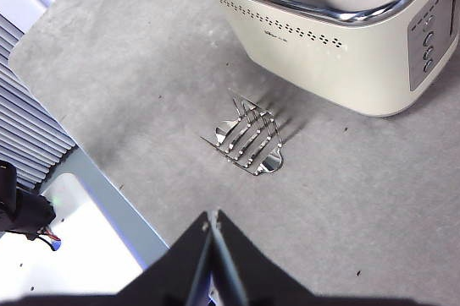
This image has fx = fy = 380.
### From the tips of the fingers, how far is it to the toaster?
26.0 cm

